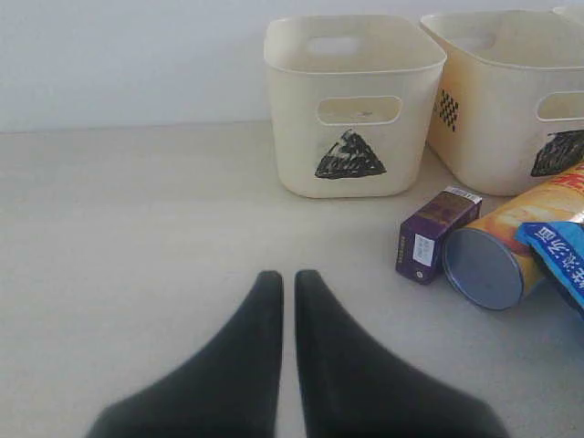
[request] Find a purple carton and give the pixel.
[reply] (433, 234)
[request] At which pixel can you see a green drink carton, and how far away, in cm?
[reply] Not in view
